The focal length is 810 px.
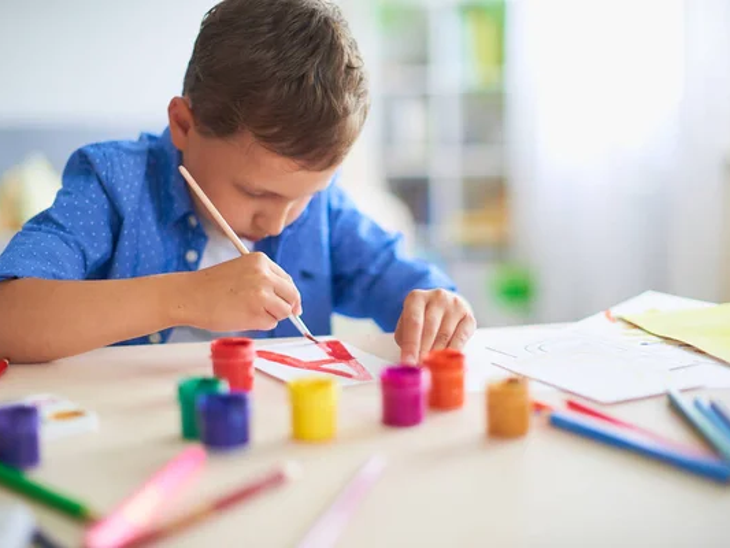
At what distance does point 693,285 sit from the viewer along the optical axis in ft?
8.14

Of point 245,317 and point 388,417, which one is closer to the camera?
point 388,417

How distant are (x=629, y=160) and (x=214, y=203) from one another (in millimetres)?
1986

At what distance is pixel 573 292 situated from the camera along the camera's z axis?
279 cm

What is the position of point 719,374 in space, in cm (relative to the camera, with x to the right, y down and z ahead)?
(34, 10, 78)

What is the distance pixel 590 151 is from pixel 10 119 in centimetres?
191

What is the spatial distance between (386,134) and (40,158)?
1201mm

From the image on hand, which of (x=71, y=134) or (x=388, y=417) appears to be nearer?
(x=388, y=417)

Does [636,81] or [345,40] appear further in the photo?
[636,81]

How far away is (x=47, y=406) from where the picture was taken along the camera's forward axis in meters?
0.64

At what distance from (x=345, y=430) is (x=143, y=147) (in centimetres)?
69

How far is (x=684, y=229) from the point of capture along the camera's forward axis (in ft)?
8.25

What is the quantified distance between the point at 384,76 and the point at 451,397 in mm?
2416

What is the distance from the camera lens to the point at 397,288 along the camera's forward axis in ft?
3.81

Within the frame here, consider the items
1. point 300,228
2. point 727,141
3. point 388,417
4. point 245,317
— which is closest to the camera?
point 388,417

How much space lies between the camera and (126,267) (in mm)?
1079

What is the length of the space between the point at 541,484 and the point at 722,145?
7.43ft

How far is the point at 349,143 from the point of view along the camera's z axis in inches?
38.6

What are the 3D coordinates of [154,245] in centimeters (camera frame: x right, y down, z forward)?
(-29, -4, 109)

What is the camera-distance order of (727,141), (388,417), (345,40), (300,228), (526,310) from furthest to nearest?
(526,310), (727,141), (300,228), (345,40), (388,417)

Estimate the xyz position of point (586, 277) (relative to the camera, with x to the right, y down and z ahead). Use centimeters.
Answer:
(76, 1, 277)

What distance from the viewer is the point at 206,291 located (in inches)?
31.9

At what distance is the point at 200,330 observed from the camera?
1.09 meters
